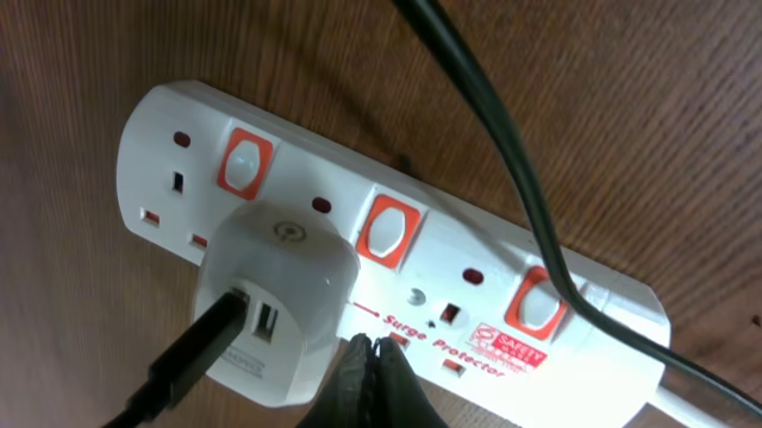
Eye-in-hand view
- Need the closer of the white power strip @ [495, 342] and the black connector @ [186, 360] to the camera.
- The black connector is closest.
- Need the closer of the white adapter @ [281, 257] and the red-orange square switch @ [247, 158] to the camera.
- The white adapter is closest.
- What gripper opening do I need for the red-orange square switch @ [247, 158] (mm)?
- About 16 millimeters, judging by the image.
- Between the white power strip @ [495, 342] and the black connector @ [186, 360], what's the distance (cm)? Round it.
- I'd say 9 centimeters.
